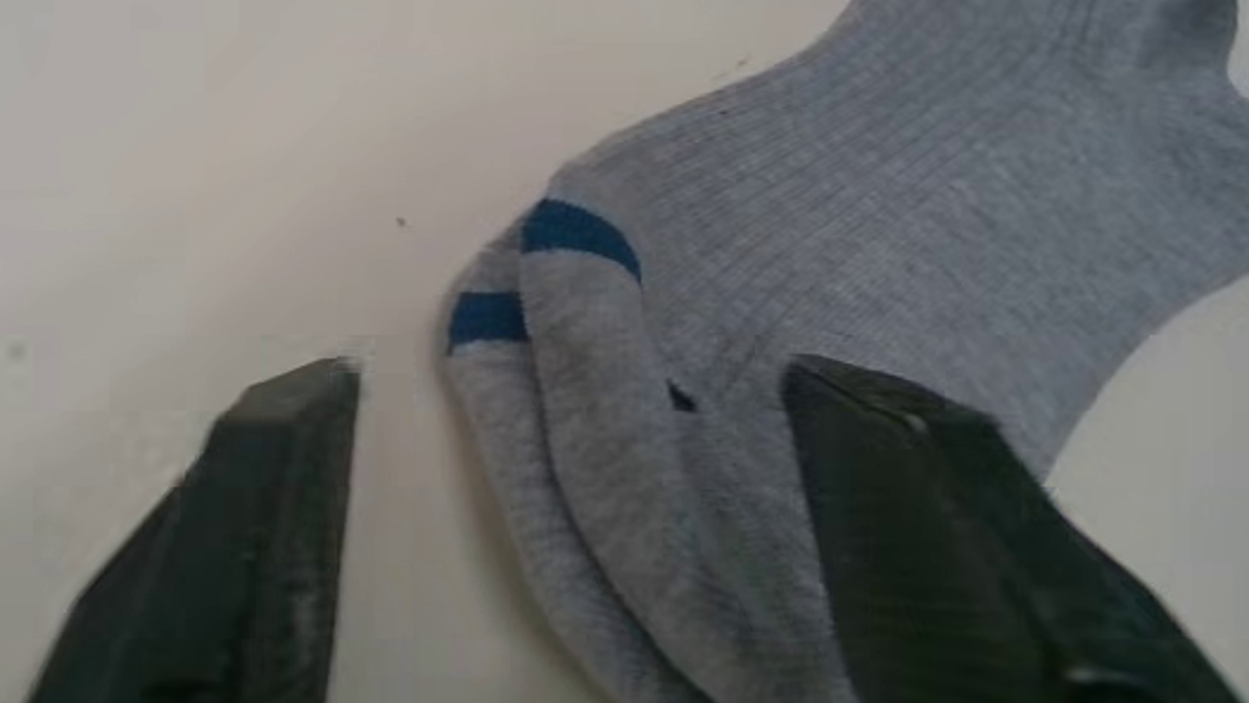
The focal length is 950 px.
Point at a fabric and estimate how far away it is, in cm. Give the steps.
Pixel: (977, 191)
Opposite edges: (686, 106), (1068, 434)
Apparent size = √((1068 − 686)² + (434 − 106)²) = 503 px
Physical size ≈ 7.8 cm
Depth = focal length × physical size ÷ apparent size = 950 × 7.8 ÷ 503 = 14.7 cm
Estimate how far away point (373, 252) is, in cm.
13.6
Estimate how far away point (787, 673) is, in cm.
10.0
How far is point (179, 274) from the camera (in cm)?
13.0
